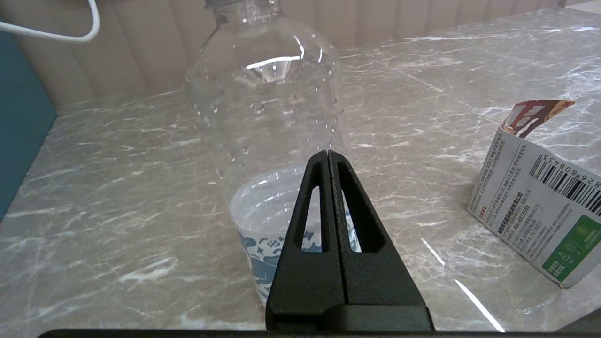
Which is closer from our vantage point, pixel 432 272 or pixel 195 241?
pixel 432 272

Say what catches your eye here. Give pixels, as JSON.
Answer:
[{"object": "bottle", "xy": [267, 103]}]

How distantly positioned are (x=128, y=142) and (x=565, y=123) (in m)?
0.518

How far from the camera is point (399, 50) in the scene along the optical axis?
22.19 inches

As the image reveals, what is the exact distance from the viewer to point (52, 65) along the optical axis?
16.67 inches

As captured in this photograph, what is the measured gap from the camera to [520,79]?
435 mm

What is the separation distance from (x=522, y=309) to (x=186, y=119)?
0.416 m

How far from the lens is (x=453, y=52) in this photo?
1.778 ft

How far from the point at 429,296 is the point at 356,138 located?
0.194m

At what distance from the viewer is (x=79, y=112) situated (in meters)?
0.470

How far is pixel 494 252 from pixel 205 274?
0.211m

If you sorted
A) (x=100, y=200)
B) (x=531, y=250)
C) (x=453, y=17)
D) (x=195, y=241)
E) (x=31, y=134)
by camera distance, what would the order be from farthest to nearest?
(x=453, y=17) > (x=31, y=134) > (x=100, y=200) > (x=195, y=241) > (x=531, y=250)

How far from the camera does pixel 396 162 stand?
311 millimetres

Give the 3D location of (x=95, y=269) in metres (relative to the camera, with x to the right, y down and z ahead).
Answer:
(-0.161, 0.075, 0.240)

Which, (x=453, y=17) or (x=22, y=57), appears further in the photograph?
(x=453, y=17)

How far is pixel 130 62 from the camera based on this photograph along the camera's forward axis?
45.6 centimetres

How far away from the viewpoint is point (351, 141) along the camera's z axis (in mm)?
347

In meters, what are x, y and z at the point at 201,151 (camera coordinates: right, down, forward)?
(-0.117, -0.025, 0.362)
